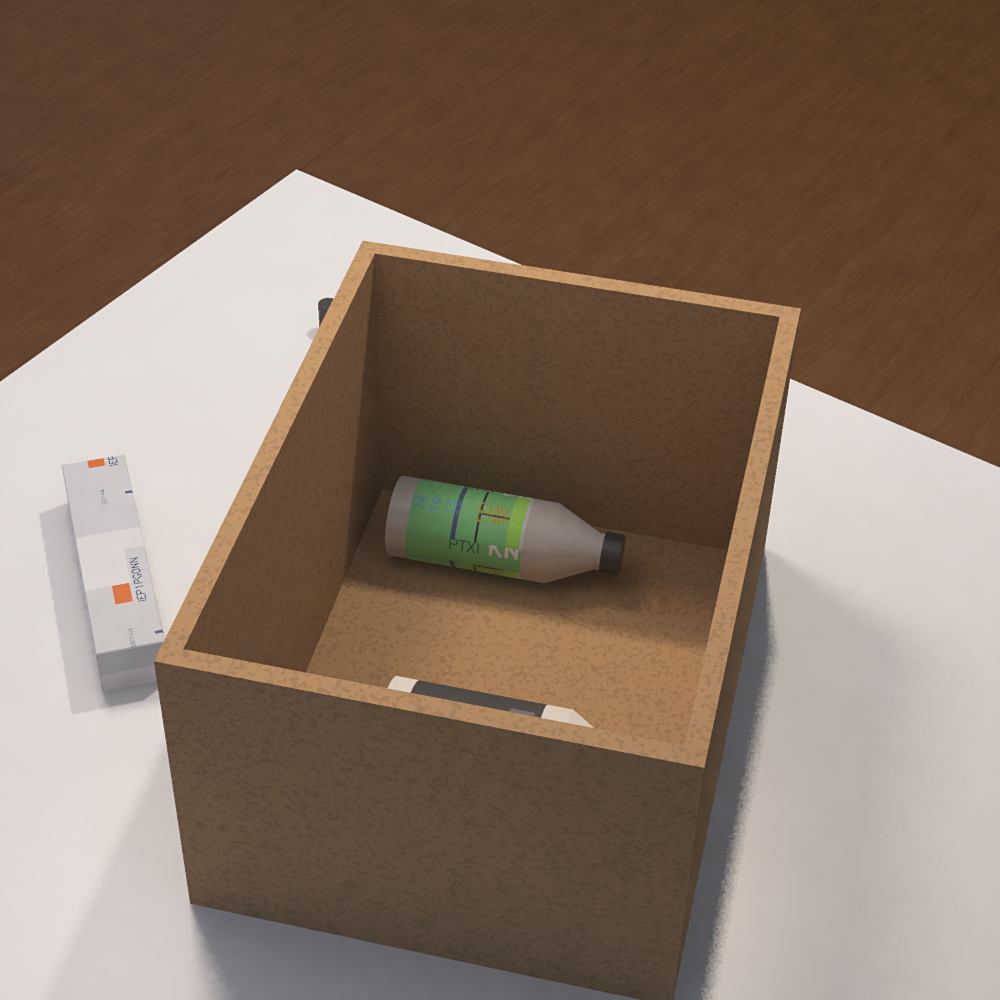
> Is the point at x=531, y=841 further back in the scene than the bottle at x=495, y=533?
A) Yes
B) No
B) No
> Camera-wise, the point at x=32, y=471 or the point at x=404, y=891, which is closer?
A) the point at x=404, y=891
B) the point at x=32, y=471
A) the point at x=404, y=891
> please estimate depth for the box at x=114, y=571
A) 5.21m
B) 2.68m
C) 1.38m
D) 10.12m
C) 1.38m
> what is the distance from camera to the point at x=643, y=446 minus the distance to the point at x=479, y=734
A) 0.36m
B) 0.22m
A) 0.36m
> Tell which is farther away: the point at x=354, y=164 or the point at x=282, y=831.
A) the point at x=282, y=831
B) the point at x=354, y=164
B) the point at x=354, y=164
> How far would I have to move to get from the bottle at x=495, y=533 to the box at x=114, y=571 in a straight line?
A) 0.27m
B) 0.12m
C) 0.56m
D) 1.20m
A) 0.27m
